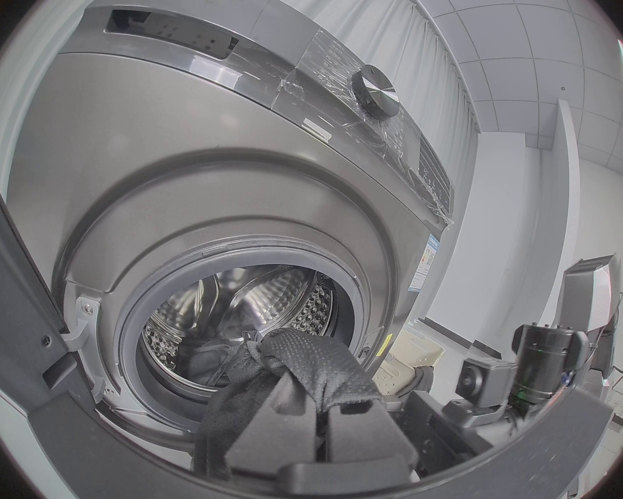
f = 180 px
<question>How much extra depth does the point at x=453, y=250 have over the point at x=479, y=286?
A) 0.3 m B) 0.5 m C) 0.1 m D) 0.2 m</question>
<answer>A) 0.3 m</answer>
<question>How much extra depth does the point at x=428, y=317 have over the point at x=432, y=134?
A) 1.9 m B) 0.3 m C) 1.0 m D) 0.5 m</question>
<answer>C) 1.0 m</answer>
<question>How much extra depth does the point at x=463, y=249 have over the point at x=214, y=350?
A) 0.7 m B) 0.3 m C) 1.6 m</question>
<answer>C) 1.6 m</answer>
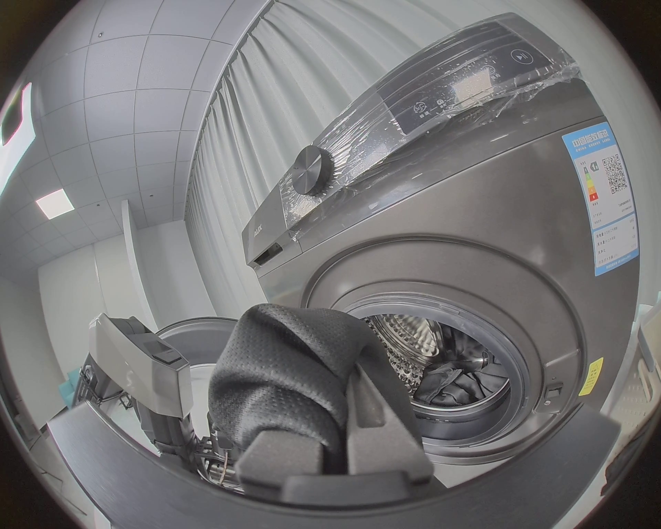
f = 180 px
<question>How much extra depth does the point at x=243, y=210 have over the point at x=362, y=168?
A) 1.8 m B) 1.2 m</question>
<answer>B) 1.2 m</answer>
